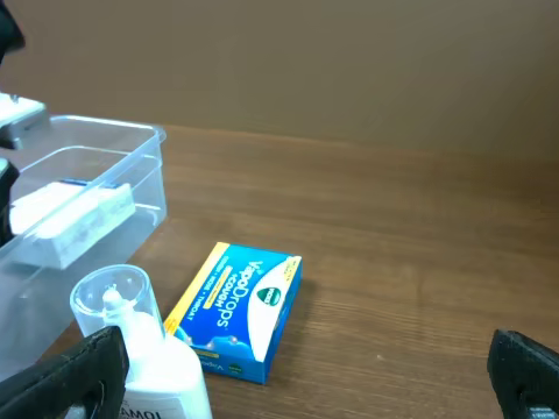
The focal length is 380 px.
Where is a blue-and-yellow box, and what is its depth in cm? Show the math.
Pixel: (226, 318)
Opposite edges: (187, 291), (285, 324)
Span in the image = √((285 − 187)² + (324 − 291)²) = 103 px
Actual span ≈ 8.1 cm
Depth = focal length × actual span ÷ span in the image = 380 × 8.1 ÷ 103 = 29.9 cm
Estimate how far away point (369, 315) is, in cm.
32.5
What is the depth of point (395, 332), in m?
0.313
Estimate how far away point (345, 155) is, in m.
0.584
